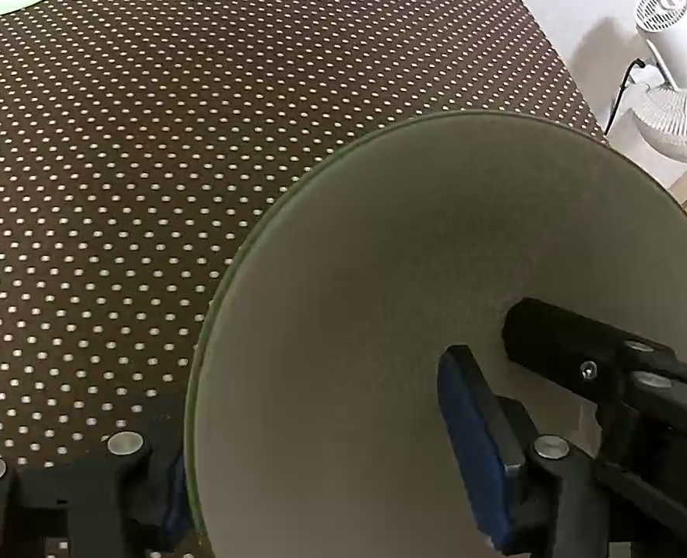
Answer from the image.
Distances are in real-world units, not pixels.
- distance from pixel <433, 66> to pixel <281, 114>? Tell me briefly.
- Somewhere around 5.9in.
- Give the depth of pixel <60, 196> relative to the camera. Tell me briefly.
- 10.4in.
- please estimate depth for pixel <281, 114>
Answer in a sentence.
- I'd estimate 12.8in.
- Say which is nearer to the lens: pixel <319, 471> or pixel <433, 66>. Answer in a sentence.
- Pixel <319, 471> is closer to the camera.
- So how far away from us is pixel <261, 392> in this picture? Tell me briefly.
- About 3.4in.
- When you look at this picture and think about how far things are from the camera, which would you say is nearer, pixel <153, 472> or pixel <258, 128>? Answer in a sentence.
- The nearer one is pixel <153, 472>.
